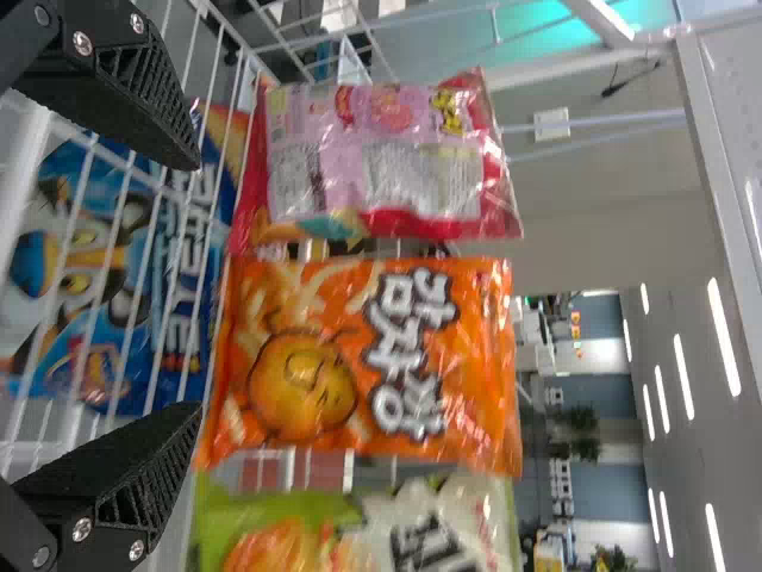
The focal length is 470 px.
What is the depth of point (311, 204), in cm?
35.8
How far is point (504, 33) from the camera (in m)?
1.802
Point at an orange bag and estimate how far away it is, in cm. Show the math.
Pixel: (366, 356)
Edges: (217, 357), (513, 368)
Size in the image = sqrt((513 - 217)**2 + (368 - 357)**2) = 296 px
Real size ~ 21.6 cm
Distance from the camera = focal length * real size / size in the image = 470 * 21.6 / 296 = 34.3 cm
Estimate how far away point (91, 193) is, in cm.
39.0
